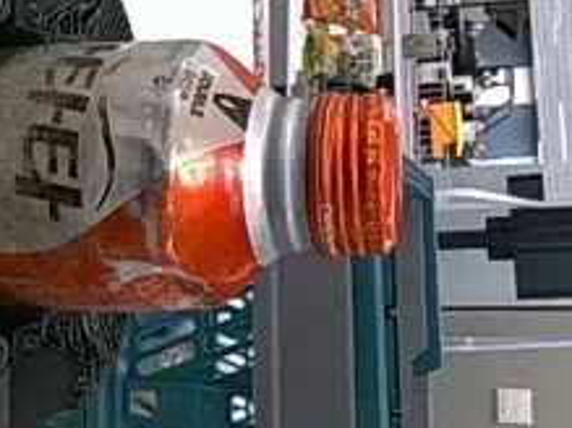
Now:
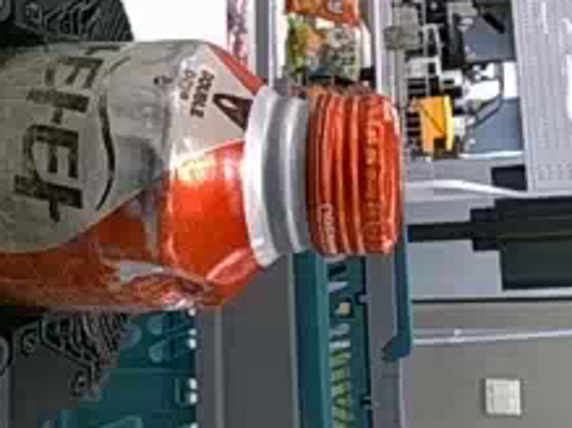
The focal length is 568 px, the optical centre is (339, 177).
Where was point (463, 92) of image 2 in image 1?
[473, 98]
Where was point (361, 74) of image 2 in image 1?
[378, 81]
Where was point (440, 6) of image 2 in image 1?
[451, 11]
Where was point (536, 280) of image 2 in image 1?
[552, 290]
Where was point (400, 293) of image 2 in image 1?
[430, 304]
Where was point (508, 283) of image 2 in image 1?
[523, 292]
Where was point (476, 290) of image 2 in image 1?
[490, 299]
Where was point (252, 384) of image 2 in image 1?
[309, 405]
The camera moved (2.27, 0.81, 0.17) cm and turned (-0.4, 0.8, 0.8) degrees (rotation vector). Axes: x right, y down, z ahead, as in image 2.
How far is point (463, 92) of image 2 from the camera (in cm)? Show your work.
Match in image 1: (473, 98)
Lens distortion: small
Without the rotation = (473, 98) rotated by (0.4, -0.8, -0.8) degrees = (464, 92)
Shift in x = 464 - 463 = 1 px, too small to triangulate
Depth by eye ≈ 829.8 cm
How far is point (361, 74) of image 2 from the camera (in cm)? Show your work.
Match in image 1: (378, 81)
Lens distortion: small
Without the rotation = (378, 81) rotated by (0.4, -0.8, -0.8) degrees = (369, 77)
Shift in x = 369 - 361 = 8 px, too small to triangulate
Depth by eye ≈ 163.0 cm
